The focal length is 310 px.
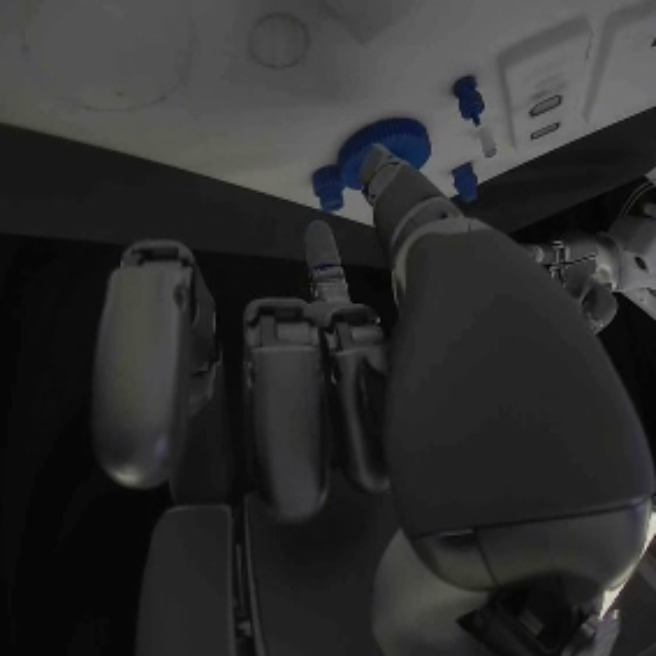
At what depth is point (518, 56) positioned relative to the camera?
0.107 m

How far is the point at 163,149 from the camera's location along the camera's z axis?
0.439 ft

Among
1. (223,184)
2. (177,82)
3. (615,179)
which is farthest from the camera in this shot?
(615,179)

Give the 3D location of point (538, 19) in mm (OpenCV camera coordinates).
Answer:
(91, -112, 88)

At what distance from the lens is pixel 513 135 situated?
17.9 centimetres

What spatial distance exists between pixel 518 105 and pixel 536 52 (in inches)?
1.71

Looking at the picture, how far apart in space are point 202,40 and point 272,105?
0.147ft

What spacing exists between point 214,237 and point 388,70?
180 millimetres

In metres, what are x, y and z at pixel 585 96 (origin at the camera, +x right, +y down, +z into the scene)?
(0.178, -0.130, 0.142)

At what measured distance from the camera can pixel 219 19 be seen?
0.081 meters

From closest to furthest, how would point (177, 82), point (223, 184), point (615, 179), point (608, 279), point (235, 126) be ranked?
point (177, 82), point (235, 126), point (223, 184), point (608, 279), point (615, 179)

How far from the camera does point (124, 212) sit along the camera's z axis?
0.174 m

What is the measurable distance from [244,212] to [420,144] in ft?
0.429

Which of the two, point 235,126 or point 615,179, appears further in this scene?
point 615,179

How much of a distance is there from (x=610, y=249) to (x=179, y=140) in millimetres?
451

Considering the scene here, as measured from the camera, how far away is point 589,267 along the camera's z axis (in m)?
0.290

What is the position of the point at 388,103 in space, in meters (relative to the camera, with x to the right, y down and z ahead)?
(0.028, -0.093, 0.142)

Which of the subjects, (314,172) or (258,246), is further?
(258,246)

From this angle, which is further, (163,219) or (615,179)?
(615,179)

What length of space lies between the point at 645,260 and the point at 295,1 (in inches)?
16.15

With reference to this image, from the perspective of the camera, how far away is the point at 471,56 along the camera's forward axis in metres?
0.114

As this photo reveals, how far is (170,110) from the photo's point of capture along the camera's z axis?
4.41 inches

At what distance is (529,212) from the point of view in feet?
1.456
